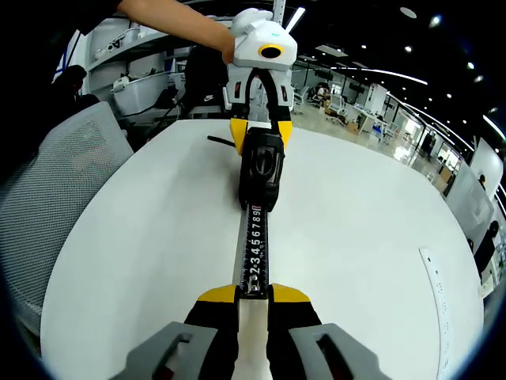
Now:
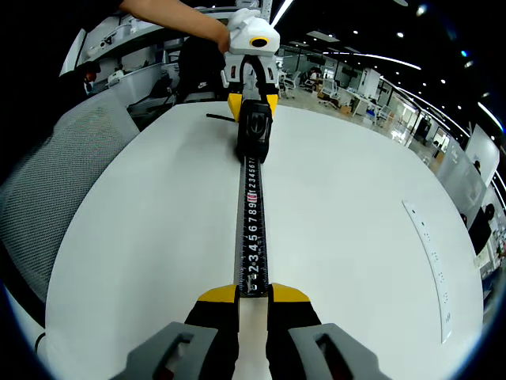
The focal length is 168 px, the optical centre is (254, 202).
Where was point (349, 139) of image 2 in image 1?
[366, 169]
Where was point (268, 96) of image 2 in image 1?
[280, 123]
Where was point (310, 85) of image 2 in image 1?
[317, 101]
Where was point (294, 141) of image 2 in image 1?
[308, 175]
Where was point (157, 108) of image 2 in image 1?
[161, 119]
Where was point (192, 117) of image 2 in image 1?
[192, 138]
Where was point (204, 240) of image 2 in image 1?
hidden
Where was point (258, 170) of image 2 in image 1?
[264, 221]
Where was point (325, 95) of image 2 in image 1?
[332, 111]
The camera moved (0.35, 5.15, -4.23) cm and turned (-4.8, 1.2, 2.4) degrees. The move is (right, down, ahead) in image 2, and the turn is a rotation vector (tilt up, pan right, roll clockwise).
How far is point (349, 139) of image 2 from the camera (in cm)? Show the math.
Same point in image 1: (366, 169)
Lens distortion: too large to triangulate
Estimated depth ~ 38.7 cm
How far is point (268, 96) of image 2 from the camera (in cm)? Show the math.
Same point in image 1: (280, 123)
Lens distortion: too large to triangulate
Estimated depth ~ 24.8 cm
